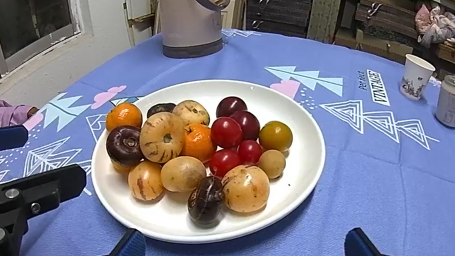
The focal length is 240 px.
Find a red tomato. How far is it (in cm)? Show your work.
Position in the image: (227, 133)
Edge pixels: (210, 132), (242, 132)
Size in the image = 242 − 210 = 32 px
Physical size ≈ 3.2 cm
Depth = focal length × physical size ÷ size in the image = 240 × 3.2 ÷ 32 = 24.0 cm
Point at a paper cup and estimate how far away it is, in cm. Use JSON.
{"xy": [419, 70], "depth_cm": 37.4}
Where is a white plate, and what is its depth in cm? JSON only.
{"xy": [165, 220], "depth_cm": 21.1}
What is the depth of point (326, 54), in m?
0.560
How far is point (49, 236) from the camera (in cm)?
19.2
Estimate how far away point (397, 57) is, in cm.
109.2
